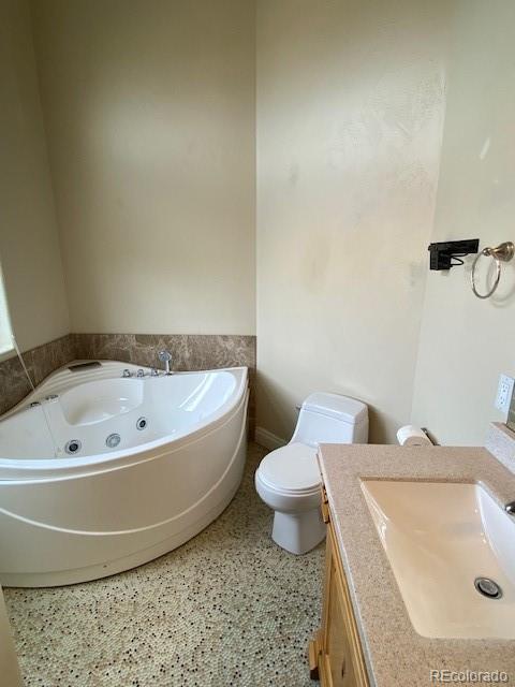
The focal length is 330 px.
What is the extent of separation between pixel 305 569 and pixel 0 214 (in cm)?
265

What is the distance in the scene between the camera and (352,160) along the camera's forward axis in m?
1.82

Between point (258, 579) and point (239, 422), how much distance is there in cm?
83

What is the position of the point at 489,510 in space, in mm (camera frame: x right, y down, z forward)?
(630, 452, 901)

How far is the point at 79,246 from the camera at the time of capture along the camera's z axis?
8.36 ft

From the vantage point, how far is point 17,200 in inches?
84.1

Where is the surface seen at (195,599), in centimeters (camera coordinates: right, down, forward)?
(-28, 118, 153)

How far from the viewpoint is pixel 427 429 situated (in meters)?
1.62

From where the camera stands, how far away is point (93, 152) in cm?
239

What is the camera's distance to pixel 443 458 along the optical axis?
1.06m

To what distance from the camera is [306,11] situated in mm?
1891

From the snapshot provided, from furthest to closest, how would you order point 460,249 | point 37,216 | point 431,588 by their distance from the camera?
point 37,216
point 460,249
point 431,588

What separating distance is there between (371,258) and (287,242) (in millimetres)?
628

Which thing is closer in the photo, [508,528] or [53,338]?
[508,528]

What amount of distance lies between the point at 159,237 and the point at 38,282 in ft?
2.94

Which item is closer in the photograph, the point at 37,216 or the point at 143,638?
the point at 143,638

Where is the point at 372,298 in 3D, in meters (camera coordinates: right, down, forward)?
(0.65, -0.25, 1.88)

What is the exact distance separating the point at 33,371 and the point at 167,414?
0.95 meters

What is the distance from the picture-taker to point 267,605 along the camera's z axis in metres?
1.50

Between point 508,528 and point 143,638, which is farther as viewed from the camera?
point 143,638

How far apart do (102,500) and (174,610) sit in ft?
1.90

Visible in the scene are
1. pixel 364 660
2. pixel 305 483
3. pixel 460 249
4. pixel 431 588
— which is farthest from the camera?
pixel 305 483

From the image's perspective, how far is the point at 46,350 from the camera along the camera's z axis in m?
2.41
